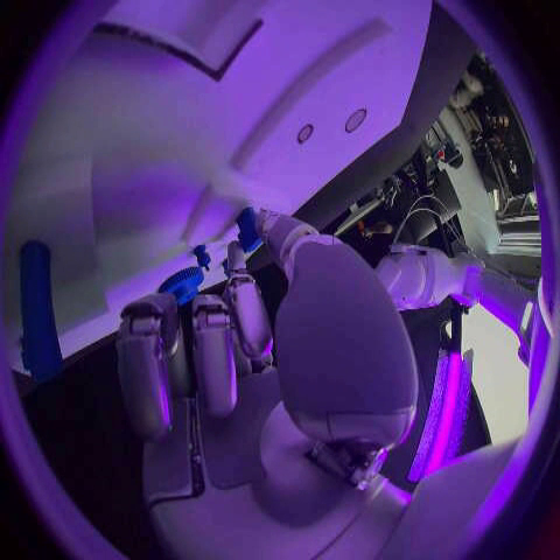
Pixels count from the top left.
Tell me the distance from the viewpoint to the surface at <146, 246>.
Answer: 87 mm
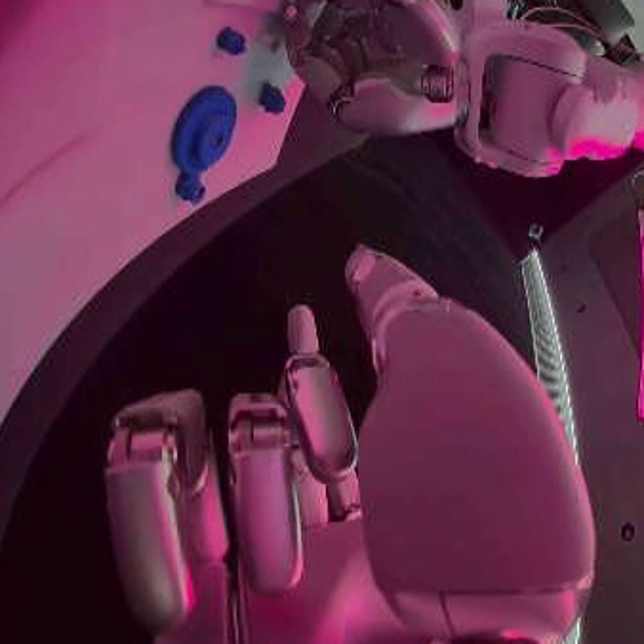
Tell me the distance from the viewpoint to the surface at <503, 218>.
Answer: 2097 mm
